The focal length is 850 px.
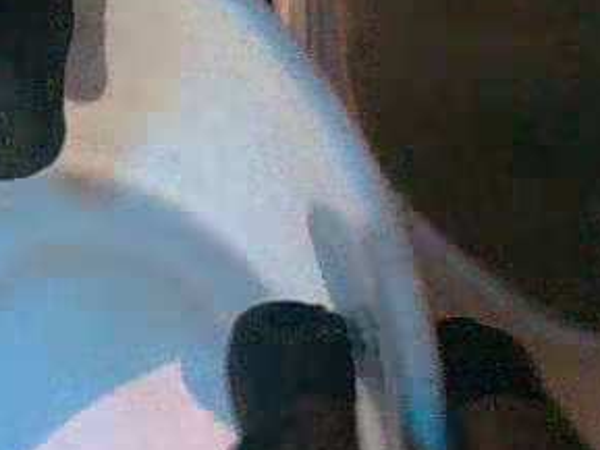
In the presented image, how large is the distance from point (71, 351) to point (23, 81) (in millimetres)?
54

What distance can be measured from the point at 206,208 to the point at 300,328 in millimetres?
42

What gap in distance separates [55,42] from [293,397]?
0.06 m

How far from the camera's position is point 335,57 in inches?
16.11

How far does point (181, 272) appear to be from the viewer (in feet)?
0.44

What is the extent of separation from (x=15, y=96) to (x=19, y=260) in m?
0.04

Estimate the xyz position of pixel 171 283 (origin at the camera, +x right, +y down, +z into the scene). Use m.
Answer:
(-0.021, 0.010, 0.135)

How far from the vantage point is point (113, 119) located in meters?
0.13

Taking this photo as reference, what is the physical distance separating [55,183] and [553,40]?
0.30m

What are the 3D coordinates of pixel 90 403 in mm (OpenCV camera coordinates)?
(-37, 32, 144)

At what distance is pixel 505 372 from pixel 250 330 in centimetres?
2.8

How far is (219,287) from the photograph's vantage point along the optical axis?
5.11 inches

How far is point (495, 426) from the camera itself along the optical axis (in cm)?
7.3

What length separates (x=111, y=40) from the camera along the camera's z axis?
11.9 centimetres

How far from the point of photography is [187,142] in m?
0.12

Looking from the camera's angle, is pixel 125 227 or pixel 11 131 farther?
pixel 125 227

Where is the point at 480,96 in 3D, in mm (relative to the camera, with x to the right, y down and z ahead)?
(81, -56, 376)

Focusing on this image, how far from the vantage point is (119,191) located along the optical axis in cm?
13.5

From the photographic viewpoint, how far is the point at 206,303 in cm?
13.2
